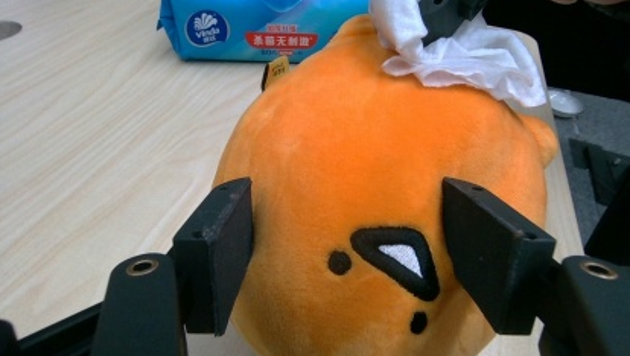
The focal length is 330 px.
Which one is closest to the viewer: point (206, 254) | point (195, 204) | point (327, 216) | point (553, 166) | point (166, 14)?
point (206, 254)

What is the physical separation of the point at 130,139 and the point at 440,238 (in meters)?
0.22

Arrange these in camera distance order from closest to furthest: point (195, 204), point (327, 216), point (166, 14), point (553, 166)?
point (327, 216)
point (195, 204)
point (553, 166)
point (166, 14)

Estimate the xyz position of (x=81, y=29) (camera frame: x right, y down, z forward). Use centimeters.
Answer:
(-23.4, -14.9, 33.1)

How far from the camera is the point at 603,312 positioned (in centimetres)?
5.1

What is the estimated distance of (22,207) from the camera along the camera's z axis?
186mm

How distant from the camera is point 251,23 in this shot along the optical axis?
272 mm

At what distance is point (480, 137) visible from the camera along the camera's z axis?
0.306 feet

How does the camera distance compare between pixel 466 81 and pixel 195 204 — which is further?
pixel 195 204

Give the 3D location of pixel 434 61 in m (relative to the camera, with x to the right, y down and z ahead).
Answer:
(0.041, -0.040, 0.112)

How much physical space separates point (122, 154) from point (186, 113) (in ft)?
0.18

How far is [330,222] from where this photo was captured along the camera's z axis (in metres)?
0.09

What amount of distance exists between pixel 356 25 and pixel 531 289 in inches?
4.59

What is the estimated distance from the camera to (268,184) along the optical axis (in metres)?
0.09

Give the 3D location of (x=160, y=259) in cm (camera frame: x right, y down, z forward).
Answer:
(-3.0, 1.6, 6.5)

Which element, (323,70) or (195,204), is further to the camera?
(195,204)

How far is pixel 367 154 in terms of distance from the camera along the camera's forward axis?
0.09 metres

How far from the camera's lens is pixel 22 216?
18.2 cm

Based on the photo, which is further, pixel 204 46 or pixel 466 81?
pixel 204 46

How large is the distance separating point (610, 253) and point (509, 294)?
1.310 ft

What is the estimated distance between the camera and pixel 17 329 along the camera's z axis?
14.4cm

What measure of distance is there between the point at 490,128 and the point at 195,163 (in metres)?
0.18

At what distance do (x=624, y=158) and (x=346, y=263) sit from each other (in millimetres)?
1584
